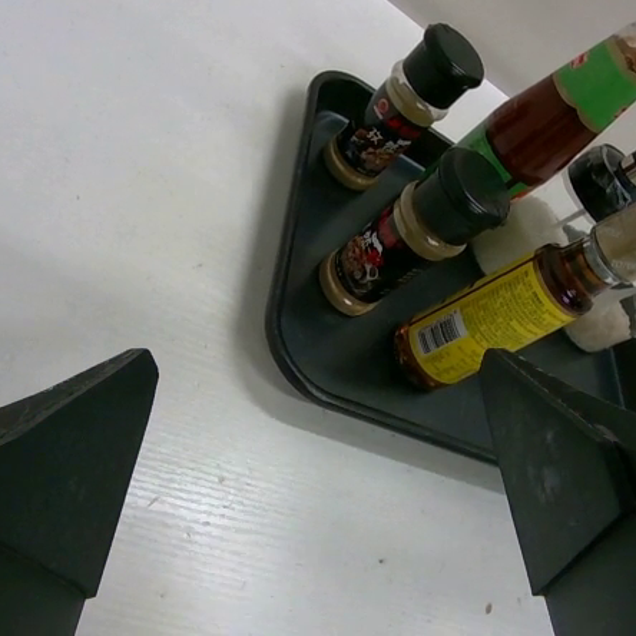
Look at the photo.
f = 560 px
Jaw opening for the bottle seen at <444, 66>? 1.4 inches
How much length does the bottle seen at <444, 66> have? 4.2 inches
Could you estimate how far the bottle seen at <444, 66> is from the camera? 11.3 inches
